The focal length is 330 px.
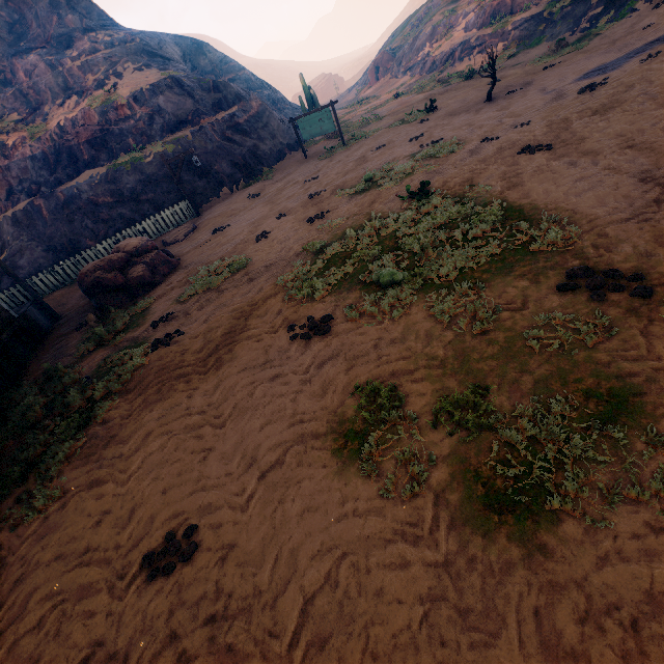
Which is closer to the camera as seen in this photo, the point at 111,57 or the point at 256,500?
the point at 256,500

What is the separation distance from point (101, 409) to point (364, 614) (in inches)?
219

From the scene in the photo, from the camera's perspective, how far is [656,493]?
8.09ft

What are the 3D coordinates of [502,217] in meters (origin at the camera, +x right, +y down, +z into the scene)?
(3.21, -2.16, 6.25)

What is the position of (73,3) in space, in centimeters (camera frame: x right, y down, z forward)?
(-2449, -3106, 3141)

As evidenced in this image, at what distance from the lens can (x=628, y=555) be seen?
2.27 metres

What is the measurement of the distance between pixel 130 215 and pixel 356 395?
62.2 feet

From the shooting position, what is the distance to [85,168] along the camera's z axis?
20.9m

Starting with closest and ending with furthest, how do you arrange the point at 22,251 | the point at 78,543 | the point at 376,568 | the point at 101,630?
the point at 376,568, the point at 101,630, the point at 78,543, the point at 22,251

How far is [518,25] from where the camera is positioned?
21.6 m

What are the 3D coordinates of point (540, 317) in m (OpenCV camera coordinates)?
(2.56, -0.17, 4.08)

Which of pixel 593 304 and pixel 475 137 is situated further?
pixel 475 137

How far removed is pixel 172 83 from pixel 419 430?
91.1 ft

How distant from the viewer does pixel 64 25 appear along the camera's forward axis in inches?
1192

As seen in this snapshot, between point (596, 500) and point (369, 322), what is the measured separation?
348 cm

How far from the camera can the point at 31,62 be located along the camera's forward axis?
28031mm

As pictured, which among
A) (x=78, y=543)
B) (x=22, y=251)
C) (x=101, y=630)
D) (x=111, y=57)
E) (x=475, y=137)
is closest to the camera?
(x=101, y=630)

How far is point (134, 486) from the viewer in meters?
4.35

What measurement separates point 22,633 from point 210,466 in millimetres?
2240

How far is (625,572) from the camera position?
86.7 inches

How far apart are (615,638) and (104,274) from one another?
12.8 meters

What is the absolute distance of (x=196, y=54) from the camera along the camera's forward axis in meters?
35.2

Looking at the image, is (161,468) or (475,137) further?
(475,137)
